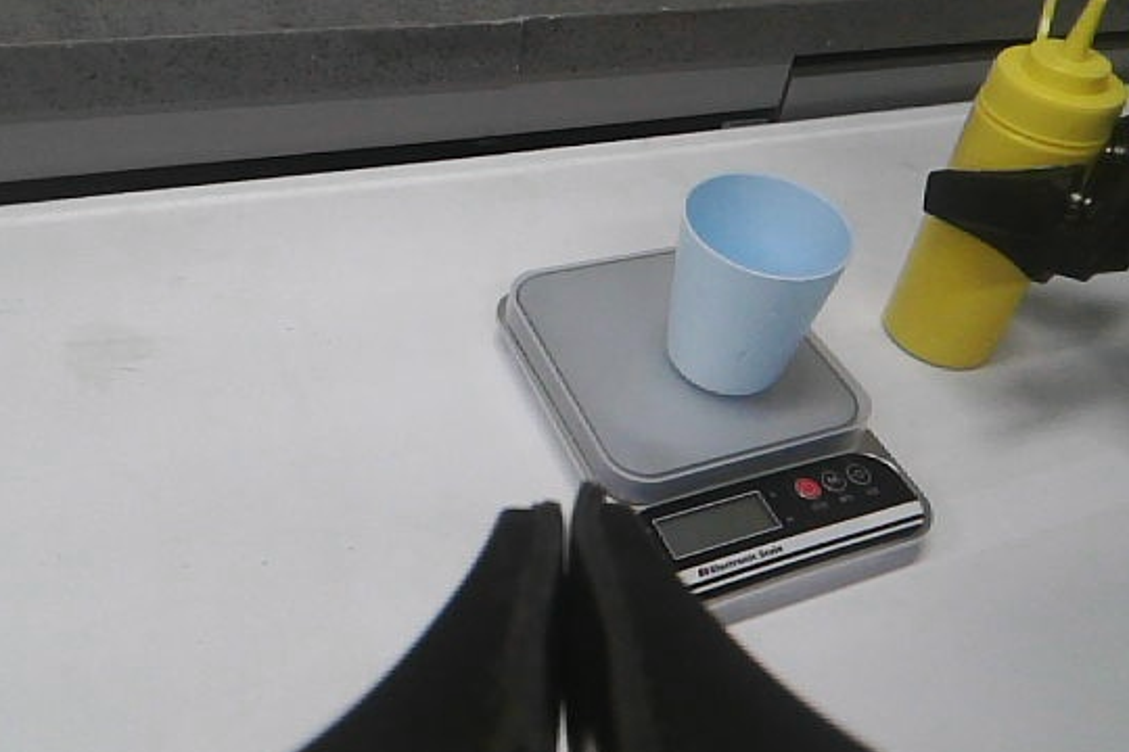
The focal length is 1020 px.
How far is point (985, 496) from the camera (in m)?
0.51
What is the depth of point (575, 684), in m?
0.10
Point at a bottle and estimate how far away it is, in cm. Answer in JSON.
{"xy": [1052, 99], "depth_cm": 46.6}
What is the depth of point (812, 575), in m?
0.44
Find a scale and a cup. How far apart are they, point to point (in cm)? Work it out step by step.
Scale: at (774, 502), depth: about 45.6 cm
Cup: at (764, 245), depth: about 47.9 cm
Offset in the image plane: about 11.6 cm
Depth offset = 47.9 - 45.6 = 2.3 cm
Distance = sqrt(offset in the image plane^2 + depth offset^2) = sqrt(11.6^2 + 2.3^2) = 11.8 cm
